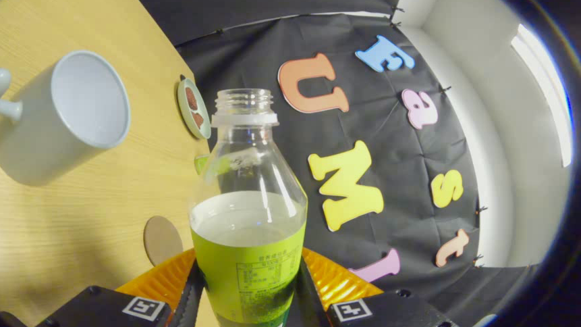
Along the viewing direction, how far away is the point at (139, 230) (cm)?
23.3
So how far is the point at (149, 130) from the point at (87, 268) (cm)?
33.4
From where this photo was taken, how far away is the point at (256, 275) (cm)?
9.2
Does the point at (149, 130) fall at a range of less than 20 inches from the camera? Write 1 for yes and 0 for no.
1
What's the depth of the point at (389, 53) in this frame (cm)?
96.9
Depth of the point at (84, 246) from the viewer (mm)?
120
